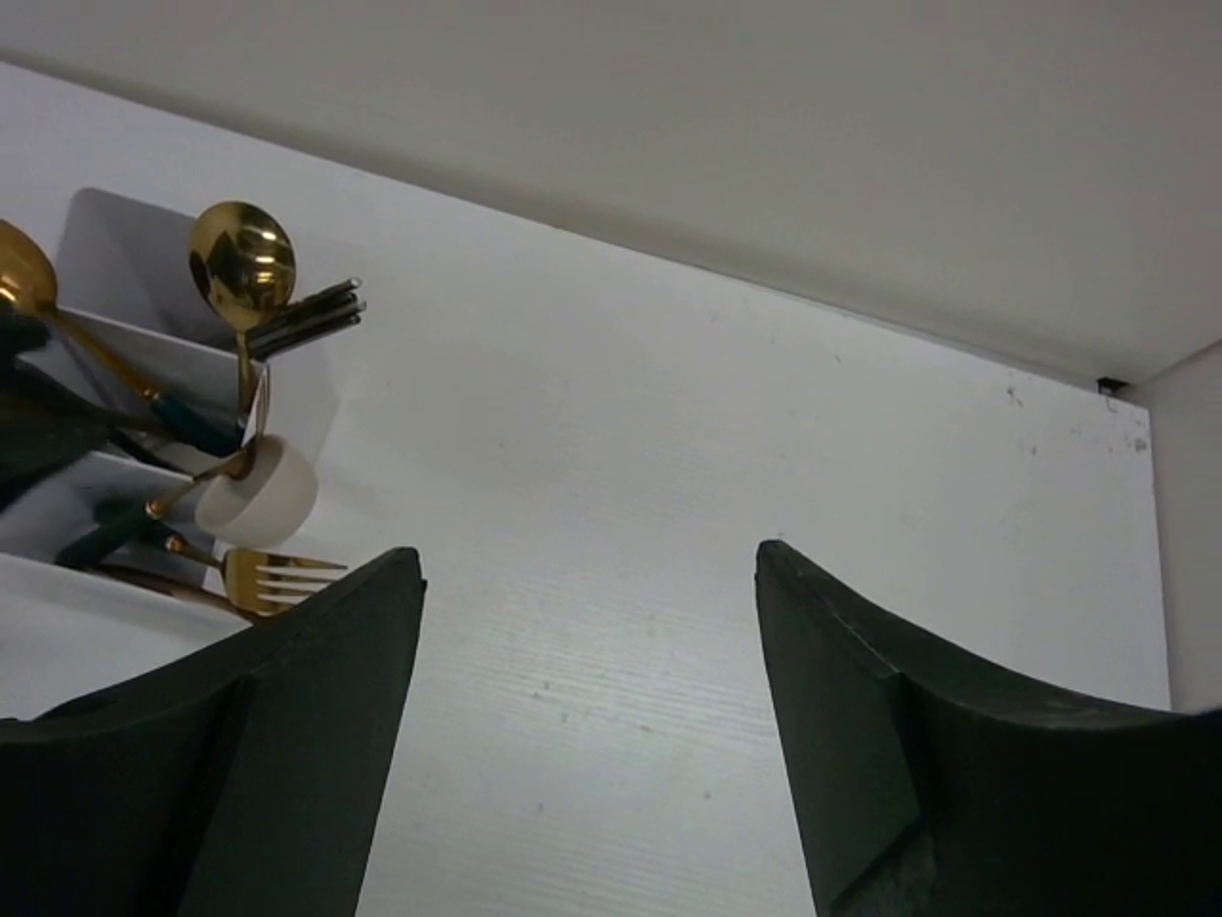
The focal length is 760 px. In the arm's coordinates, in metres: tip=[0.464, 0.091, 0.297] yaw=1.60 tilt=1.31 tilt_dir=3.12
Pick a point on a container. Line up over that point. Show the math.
Container: at (115, 251)
Going straight down, the gripper lands at: (512, 717)
Gap right in the picture ≈ -0.192 m
Gap up in the picture ≈ 0.181 m
Picture right, in the arm's axes = (cos(yaw), sin(yaw)) = (cos(1.60), sin(1.60)) = (-0.029, 1.000)
Picture up, in the arm's axes = (-sin(yaw), cos(yaw)) = (-1.000, -0.029)
Move = gap right · picture right + gap up · picture up = -0.192 · (-0.029, 1.000) + 0.181 · (-1.000, -0.029) = (-0.175, -0.197) m
Target = tip + move = (0.464, 0.091) + (-0.175, -0.197) = (0.289, -0.106) m
Length of the move = √((-0.175)² + (-0.197)²) = 0.264 m
Lined up to begin with (within 0.02 m)? 0.264 ≥ 0.02, so no
